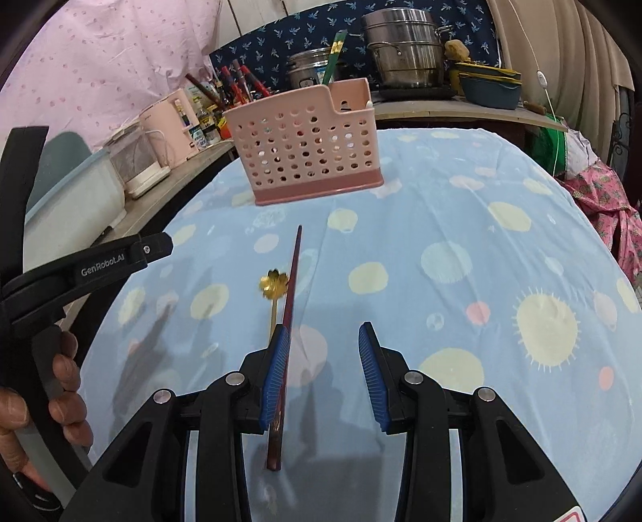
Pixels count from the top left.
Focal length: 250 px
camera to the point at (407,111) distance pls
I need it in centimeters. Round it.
56 centimeters
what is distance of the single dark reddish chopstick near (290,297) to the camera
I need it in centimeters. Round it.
21 centimeters
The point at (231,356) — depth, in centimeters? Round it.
18 centimeters
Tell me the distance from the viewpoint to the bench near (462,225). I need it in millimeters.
221 millimeters
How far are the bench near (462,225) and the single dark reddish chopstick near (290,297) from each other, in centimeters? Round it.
18 centimeters
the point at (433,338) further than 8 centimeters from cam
yes
